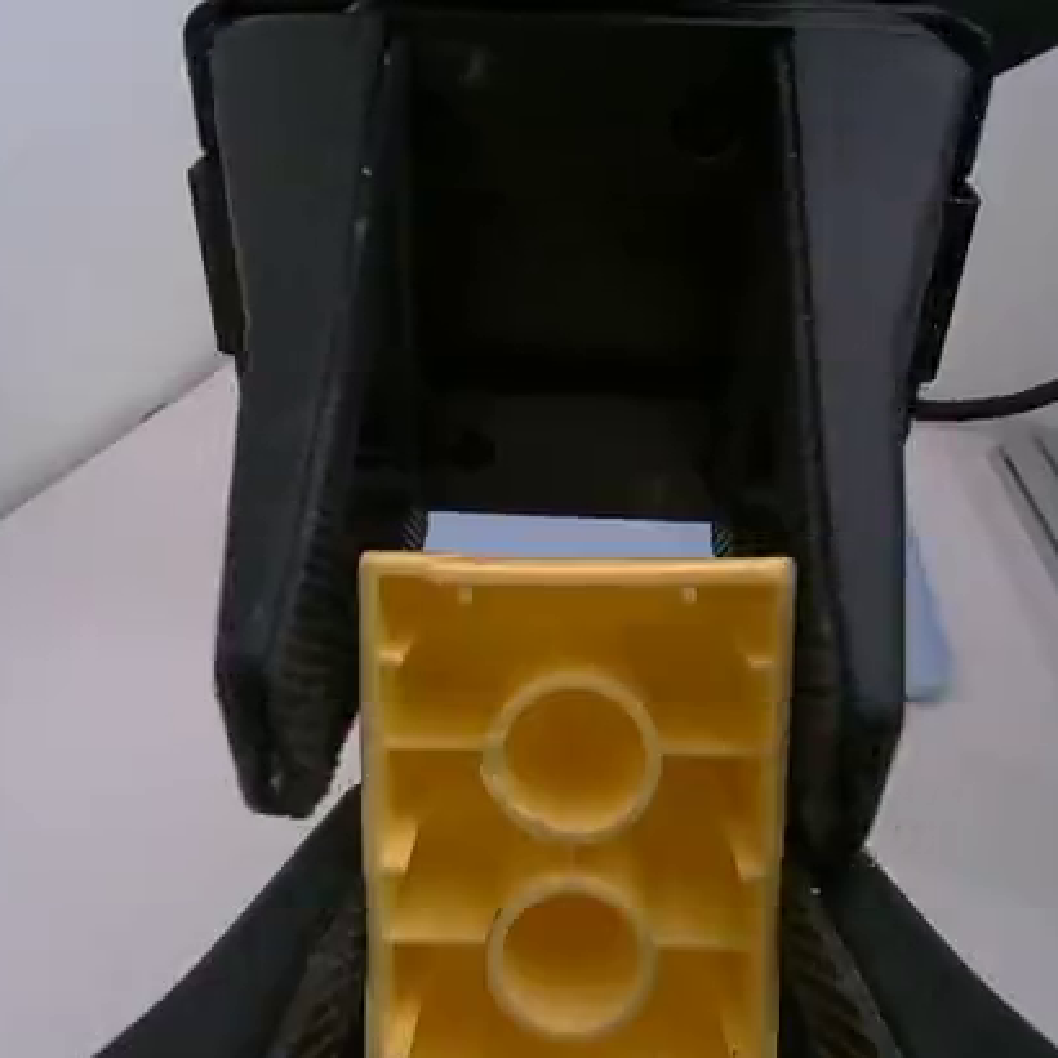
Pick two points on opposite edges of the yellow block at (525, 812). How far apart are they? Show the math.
Actual size ~ 2.9 cm
Edges: (365, 812), (783, 812)
Size in pixels = 783 - 365 = 418 px
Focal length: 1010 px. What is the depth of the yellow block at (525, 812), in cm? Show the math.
Depth = focal length * actual size / size in pixels = 1010 * 2.9 / 418 = 7.0 cm
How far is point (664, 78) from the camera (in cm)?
11.4
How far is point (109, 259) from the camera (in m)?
0.715
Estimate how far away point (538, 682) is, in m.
0.071
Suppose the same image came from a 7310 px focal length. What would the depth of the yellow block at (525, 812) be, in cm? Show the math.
Depth = focal length * actual size / size in pixels = 7310 * 2.9 / 418 = 50.7 cm
